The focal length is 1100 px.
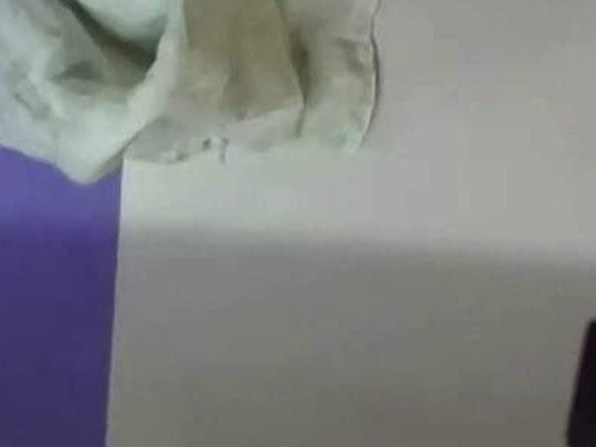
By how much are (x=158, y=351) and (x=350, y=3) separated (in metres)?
0.18

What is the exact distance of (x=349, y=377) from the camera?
538 mm

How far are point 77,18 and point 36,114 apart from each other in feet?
0.15

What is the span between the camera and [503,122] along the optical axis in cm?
50.1

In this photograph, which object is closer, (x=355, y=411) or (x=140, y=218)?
(x=140, y=218)

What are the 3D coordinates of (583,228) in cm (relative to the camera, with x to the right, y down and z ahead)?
(12.3, 0.2, 52.5)

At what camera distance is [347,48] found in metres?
0.47

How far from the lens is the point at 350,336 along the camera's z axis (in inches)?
20.87

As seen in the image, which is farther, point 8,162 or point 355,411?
point 355,411

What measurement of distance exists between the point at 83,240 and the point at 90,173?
0.14 m

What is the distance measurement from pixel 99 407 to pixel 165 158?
13.4 centimetres

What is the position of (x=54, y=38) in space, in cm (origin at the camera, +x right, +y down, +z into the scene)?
(-8.4, -6.5, 37.6)

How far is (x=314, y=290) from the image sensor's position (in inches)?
20.43

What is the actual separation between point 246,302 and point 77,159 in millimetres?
175

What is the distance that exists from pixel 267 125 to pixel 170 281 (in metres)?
0.11

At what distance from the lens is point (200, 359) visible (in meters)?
0.52

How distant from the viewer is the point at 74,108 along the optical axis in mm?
352

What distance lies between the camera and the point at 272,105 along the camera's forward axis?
42.4 centimetres

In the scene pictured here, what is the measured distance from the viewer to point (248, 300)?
0.52 metres

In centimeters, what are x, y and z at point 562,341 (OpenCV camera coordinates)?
(11.9, 5.5, 54.6)
